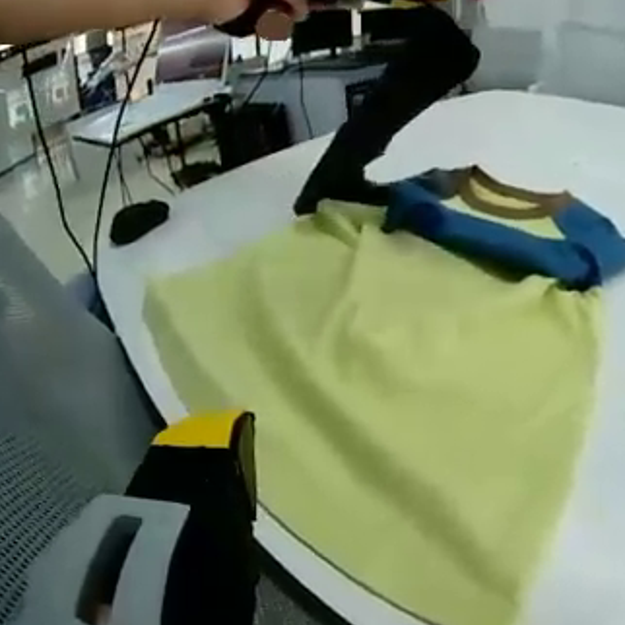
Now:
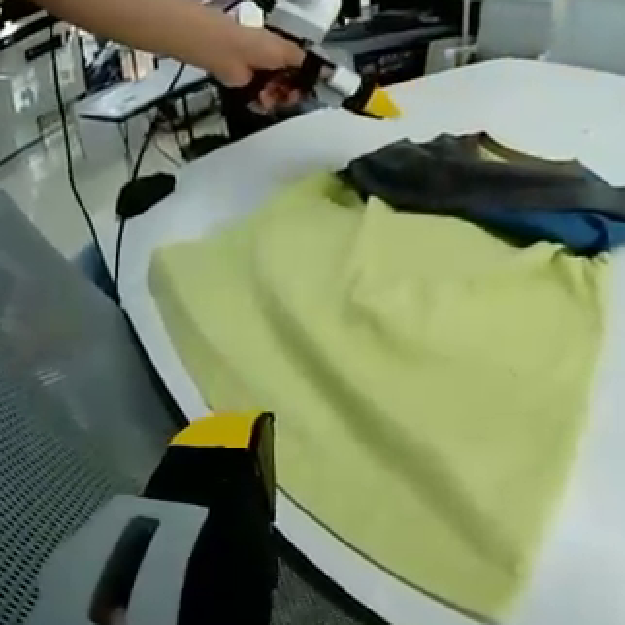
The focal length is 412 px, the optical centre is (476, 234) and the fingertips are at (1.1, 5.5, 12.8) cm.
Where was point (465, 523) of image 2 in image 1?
[464, 554]
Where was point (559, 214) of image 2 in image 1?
[551, 247]
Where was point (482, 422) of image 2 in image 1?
[478, 455]
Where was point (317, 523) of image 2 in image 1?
[313, 552]
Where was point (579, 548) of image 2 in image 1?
[577, 574]
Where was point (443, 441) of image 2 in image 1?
[441, 475]
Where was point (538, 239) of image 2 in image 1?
[531, 274]
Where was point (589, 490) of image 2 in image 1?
[585, 518]
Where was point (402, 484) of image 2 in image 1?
[401, 518]
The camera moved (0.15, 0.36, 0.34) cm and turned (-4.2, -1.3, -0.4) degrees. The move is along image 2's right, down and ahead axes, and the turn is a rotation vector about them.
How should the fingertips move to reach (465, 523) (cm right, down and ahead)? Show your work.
In image 1: (464, 554)
Lens distortion: too large to triangulate
Estimated depth ≈ 14.9 cm
Right of the camera ≈ -0.5 cm
Down from the camera ≈ 12.8 cm
Offset = (right, down, depth) − fingertips = (-0.5, 12.8, 14.9) − (1.1, 5.5, 12.8) = (-1.6, 7.3, 2.1) cm
Between the fingers? no
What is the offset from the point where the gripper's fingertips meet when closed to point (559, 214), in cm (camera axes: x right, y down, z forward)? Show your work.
In image 1: (551, 247)
Lens distortion: small
With the camera's turn undone = (551, 247) rotated by (4.2, 1.3, 0.4) degrees = (561, 217)
Disparity in y = 217 − 214 = 3 px, too small to triangulate
Estimated depth ≈ 33.5 cm
Right of the camera ≈ 6.9 cm
Down from the camera ≈ -1.7 cm
Offset = (right, down, depth) − fingertips = (6.9, -1.7, 33.5) − (1.1, 5.5, 12.8) = (5.8, -7.2, 20.7) cm
Between the fingers? no
